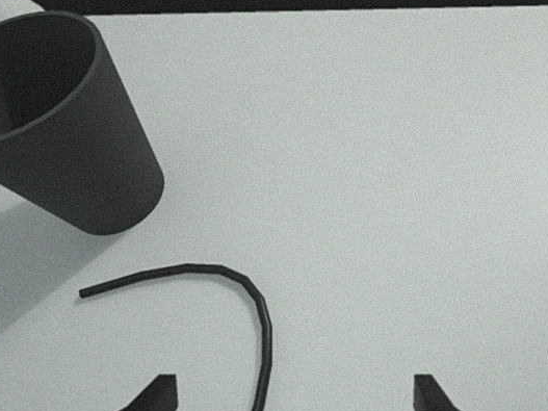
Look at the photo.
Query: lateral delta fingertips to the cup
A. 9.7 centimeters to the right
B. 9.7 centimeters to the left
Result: B
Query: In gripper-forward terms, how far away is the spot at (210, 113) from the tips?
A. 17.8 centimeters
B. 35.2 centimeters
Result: A
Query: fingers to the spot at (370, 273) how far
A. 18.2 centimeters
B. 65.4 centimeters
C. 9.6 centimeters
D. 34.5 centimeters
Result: C
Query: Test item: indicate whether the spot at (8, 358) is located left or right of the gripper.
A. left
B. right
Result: A
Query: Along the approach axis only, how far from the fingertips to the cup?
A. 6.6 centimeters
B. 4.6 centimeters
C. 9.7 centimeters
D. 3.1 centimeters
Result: A
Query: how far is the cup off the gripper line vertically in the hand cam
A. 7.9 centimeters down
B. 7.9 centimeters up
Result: B
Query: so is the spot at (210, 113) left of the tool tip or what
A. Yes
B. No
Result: A
